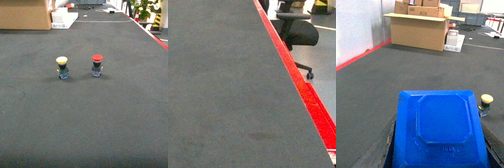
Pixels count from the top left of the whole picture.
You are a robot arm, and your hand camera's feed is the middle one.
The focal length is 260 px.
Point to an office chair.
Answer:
(294, 29)

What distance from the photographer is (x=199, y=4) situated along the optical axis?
1.278 m

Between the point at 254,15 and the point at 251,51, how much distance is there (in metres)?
0.398

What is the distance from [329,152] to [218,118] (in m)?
0.195

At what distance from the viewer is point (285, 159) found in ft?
1.342

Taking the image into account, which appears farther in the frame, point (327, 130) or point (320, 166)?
point (327, 130)

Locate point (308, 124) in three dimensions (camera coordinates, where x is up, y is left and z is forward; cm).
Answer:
(-7.4, -10.0, 49.5)

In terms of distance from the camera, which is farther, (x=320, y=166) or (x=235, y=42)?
(x=235, y=42)

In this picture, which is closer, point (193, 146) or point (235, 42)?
point (193, 146)

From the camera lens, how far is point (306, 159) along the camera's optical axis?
41.5cm

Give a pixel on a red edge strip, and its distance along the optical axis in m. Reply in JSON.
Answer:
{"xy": [307, 96], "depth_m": 0.591}

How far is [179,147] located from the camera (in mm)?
404

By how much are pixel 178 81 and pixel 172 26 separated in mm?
428

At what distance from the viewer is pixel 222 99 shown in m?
0.545

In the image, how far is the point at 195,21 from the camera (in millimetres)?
1018

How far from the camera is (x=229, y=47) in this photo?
0.811 m

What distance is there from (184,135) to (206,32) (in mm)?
562

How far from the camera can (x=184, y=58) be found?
0.718m

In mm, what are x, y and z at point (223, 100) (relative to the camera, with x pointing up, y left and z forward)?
(-35, 60, 540)
